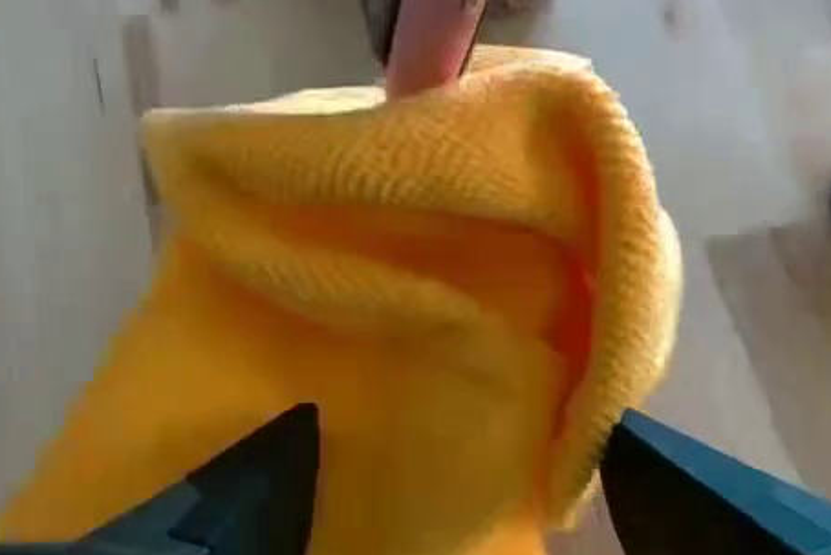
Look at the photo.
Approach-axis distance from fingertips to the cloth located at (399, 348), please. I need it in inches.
Approx. 0.2 inches.
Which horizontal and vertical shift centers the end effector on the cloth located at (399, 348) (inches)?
Left: 0.5 inches, then up: 0.6 inches.
